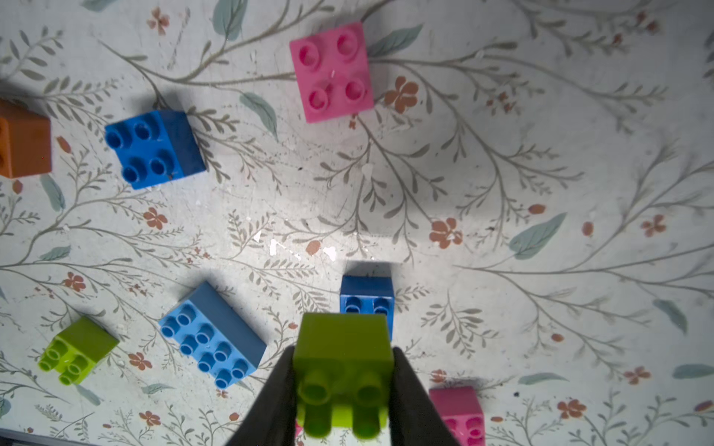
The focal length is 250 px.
From the look of it, the spot at [133, 302] is 18.2 cm from the camera.
The z-distance from the camera to the spot at [236, 26] is 12.2 cm.
The distance from the camera to the spot at [303, 250] is 15.8 cm.
From the viewpoint of this photo, the spot at [194, 218] is 15.7 cm away.
In this image, the depth of the spot at [357, 185] is roughly 14.2 cm.
Comparing how far the spot at [362, 268] and the spot at [285, 16] are from the camera, the farther is the spot at [362, 268].
